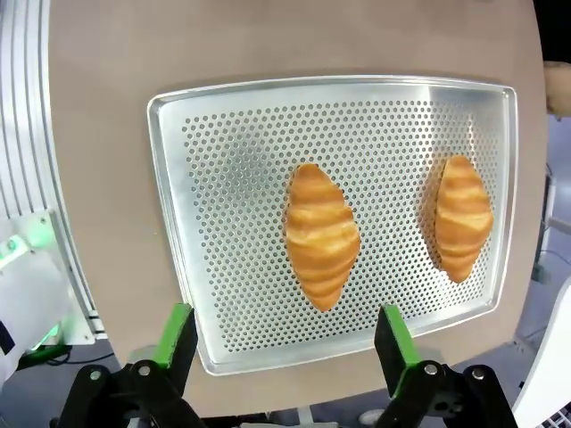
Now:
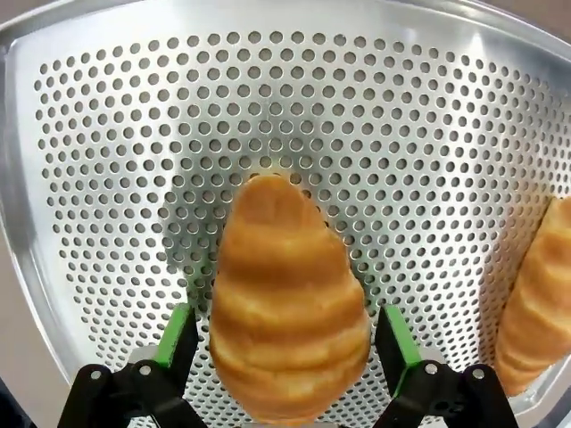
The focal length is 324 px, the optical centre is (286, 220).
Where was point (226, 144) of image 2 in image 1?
[286, 154]
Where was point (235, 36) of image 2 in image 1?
[285, 108]
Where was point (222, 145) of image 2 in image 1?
[284, 155]
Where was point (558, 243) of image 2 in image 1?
[450, 180]
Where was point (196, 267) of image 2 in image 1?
[274, 213]
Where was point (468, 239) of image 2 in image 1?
[404, 188]
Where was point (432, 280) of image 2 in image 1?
[386, 209]
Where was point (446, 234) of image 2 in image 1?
[388, 185]
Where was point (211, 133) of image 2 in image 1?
[279, 150]
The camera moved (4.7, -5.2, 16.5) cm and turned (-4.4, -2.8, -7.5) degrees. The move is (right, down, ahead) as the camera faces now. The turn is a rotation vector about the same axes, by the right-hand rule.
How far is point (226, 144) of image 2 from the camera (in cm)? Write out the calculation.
In image 1: (286, 154)
Lens distortion: small
Corrected for the turn = (286, 154) rotated by (4.4, 2.8, 7.5) degrees = (312, 129)
Parallax in x = 312 - 226 = 86 px
Pixels from centre = 312 - 286 = 26 px
Depth = (focal length × move right - pixels from centre × move ahead) / parallax = (324 × 4.7 - 26 × 16.5) / 86 = (1522.8 - 429) / 86 = 1093.8 / 86 = 12.7 cm
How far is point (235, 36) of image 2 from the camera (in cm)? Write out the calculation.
In image 1: (285, 108)
Lens distortion: too large to triangulate
Estimated depth ≈ 10.8 cm
